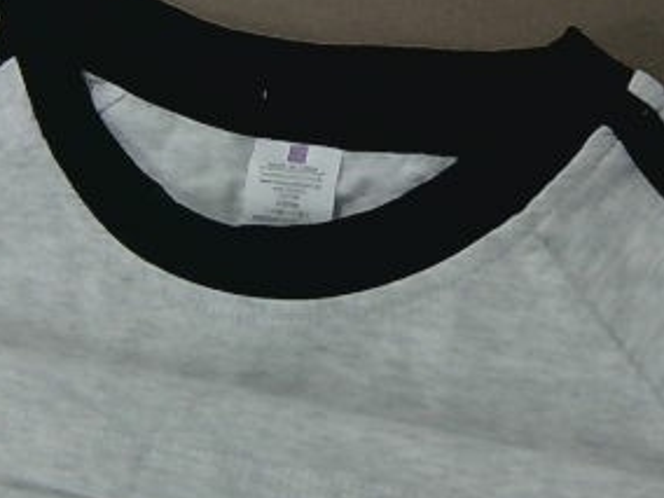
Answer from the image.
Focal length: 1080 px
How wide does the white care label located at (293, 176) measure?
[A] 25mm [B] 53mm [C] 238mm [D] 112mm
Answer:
A
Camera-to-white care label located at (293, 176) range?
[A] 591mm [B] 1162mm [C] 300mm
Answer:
C
